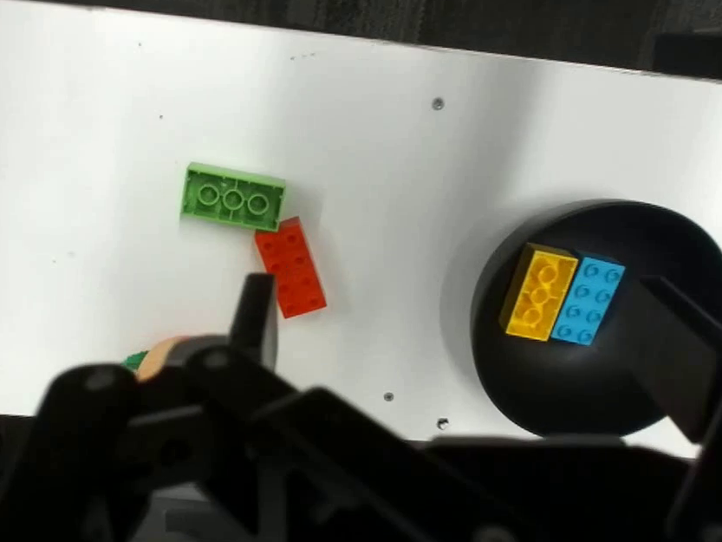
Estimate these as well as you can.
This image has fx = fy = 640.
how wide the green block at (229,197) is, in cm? Roughly 3.5 cm.
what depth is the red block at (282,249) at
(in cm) Roughly 42.7 cm.
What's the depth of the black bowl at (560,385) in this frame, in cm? Roughly 46.3 cm.
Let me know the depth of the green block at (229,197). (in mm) Roughly 419 mm.
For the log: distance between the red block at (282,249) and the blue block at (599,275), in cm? Roughly 21.8 cm.
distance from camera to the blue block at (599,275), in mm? Roughly 437 mm.
